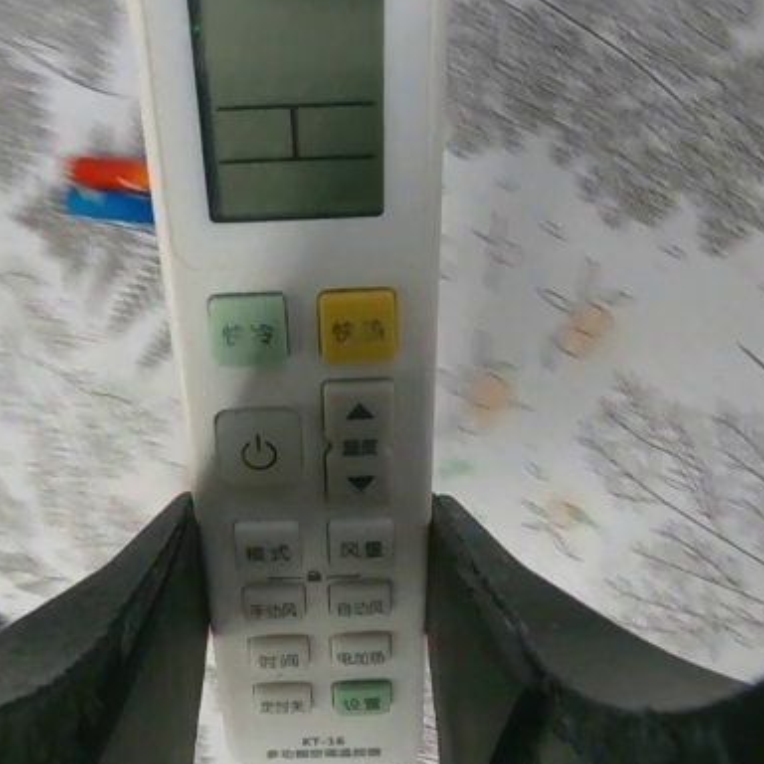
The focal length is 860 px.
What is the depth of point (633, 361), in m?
0.24
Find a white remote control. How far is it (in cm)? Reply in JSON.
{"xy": [287, 6], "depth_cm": 9.4}
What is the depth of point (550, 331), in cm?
25.1
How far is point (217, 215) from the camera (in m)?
0.10
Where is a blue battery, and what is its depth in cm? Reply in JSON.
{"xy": [106, 205], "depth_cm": 29.9}
